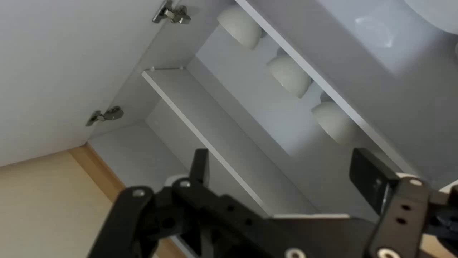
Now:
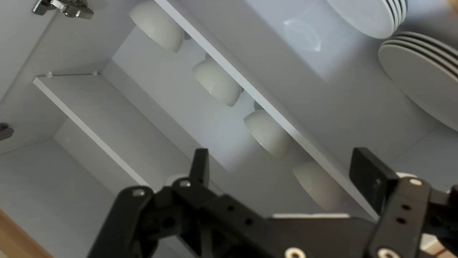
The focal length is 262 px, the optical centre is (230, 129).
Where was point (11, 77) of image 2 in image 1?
[130, 71]
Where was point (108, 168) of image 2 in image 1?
[186, 149]
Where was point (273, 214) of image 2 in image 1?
[333, 201]
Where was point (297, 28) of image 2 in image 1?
[368, 24]
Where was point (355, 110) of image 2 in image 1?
[426, 105]
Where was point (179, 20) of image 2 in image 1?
[261, 23]
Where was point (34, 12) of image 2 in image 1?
[153, 21]
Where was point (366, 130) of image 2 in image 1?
[437, 126]
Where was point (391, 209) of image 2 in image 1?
on the gripper
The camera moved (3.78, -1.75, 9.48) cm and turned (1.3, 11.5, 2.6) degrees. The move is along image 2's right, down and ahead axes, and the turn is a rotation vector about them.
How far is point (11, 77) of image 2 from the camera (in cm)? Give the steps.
Same point in image 1: (130, 71)
Lens distortion: small
Corrected for the turn = (130, 71) rotated by (-1.3, -11.5, -2.6) degrees = (62, 78)
Parallax in x = 62 - 11 = 51 px
Pixels from centre = 62 - 230 = -168 px
Depth = (focal length * move right - pixels from centre * move ahead) / parallax = (262 * 3.78 - (-168) * 9.48) / 51 = (990.36 - (-1592.64)) / 51 = 2583 / 51 = 50.6 cm
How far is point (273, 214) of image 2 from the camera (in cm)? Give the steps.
Same point in image 1: (333, 201)
Lens distortion: small
Corrected for the turn = (333, 201) rotated by (-1.3, -11.5, -2.6) degrees = (280, 200)
Parallax in y = 200 - 214 = -14 px
Pixels from centre = 200 - 129 = 71 px
Depth = (focal length * move down - pixels from centre * move ahead) / parallax = (262 * (-1.75) - 71 * 9.48) / (-14) = (-458.5 - 673.08) / (-14) = -1131.58 / (-14) = 80.8 cm
